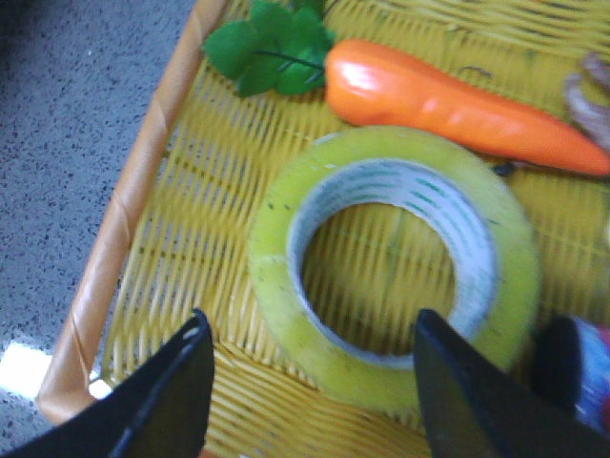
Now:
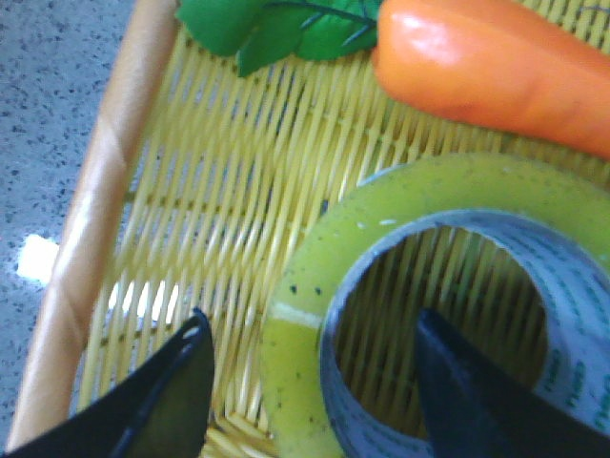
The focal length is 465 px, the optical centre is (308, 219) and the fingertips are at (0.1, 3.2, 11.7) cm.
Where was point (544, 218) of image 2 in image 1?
[428, 164]
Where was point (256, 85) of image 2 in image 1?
[249, 108]
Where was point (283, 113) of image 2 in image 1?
[267, 129]
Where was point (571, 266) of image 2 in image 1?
[452, 202]
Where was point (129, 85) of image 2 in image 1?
[172, 84]
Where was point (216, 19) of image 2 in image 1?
[225, 54]
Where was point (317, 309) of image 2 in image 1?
[286, 219]
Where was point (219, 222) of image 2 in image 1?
[221, 192]
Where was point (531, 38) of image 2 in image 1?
[421, 72]
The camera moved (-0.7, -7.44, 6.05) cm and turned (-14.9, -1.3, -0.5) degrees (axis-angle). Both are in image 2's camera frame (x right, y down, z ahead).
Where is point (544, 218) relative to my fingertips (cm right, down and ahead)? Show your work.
In image 1: (428, 164)
Lens distortion: small
Without the rotation = (428, 164) rotated by (14.9, 1.3, 0.5) degrees = (449, 35)
Shift in y = 35 - 218 = -183 px
Pixels from centre = 35 - 219 = -184 px
Depth = (focal length * move down - pixels from centre * move ahead) / shift = (465 * (-7.44) - (-184) * 6.05) / (-183) = (-3459.6 - (-1113.2)) / (-183) = -2346.4 / (-183) = 12.8 cm
Right of the camera = (x - centre x) * depth / focal length = (544 - 308) * 12.8 / 465 = 6.5 cm
Down from the camera = (y - centre y) * depth / focal length = (218 - 219) * 12.8 / 465 = 0.0 cm
From the fingertips = (right, down, depth) - fingertips = (6.5, 0.0, 12.8) - (0.1, 3.2, 11.7) = (6.4, -3.2, 1.1) cm
Between the fingers? no
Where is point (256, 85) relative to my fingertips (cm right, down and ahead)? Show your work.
In image 1: (249, 108)
Lens distortion: small
Without the rotation = (249, 108) rotated by (14.9, 1.3, 0.5) degrees = (256, -32)
Shift in y = -32 - 85 = -117 px
Pixels from centre = -32 - 219 = -251 px
Depth = (focal length * move down - pixels from centre * move ahead) / shift = (465 * (-7.44) - (-251) * 6.05) / (-117) = (-3459.6 - (-1518.55)) / (-117) = -1941.05 / (-117) = 16.6 cm
Right of the camera = (x - centre x) * depth / focal length = (256 - 308) * 16.6 / 465 = -1.9 cm
Down from the camera = (y - centre y) * depth / focal length = (85 - 219) * 16.6 / 465 = -4.8 cm
From the fingertips = (right, down, depth) - fingertips = (-1.9, -4.8, 16.6) - (0.1, 3.2, 11.7) = (-2.0, -8.0, 4.9) cm
Between the fingers? no
